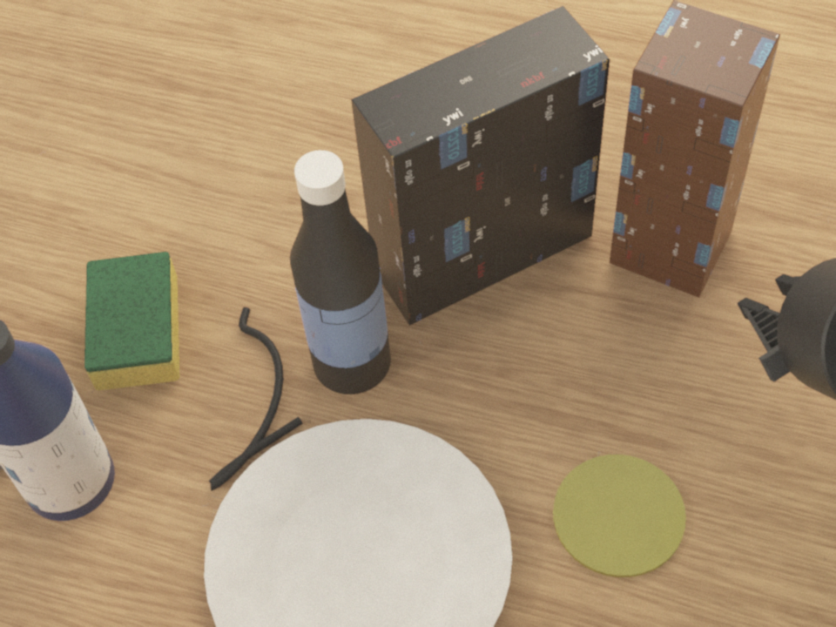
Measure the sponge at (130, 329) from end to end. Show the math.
Physical span: about 10.4 cm
Endpoints: (129, 256), (132, 386)
Span in pixels = sqrt((132 - 129)^2 + (386 - 256)^2) = 130 px
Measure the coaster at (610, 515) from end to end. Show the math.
Physical span: about 9.2 cm
Endpoints: (553, 515), (685, 515)
Span in pixels = 685 - 553 = 132 px
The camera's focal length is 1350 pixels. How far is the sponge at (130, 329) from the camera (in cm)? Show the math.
Distance = focal length * physical span / span in pixels = 1350 * 10.4 / 130 = 108.0 cm
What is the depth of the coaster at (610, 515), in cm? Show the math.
Distance = focal length * physical span / span in pixels = 1350 * 9.2 / 132 = 94.1 cm
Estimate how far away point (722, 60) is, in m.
0.883
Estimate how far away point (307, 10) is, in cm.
123.7
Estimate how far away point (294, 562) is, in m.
0.940
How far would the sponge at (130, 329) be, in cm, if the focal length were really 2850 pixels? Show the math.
Distance = focal length * physical span / span in pixels = 2850 * 10.4 / 130 = 228.0 cm
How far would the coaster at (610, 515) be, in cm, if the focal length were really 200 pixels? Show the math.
Distance = focal length * physical span / span in pixels = 200 * 9.2 / 132 = 13.9 cm
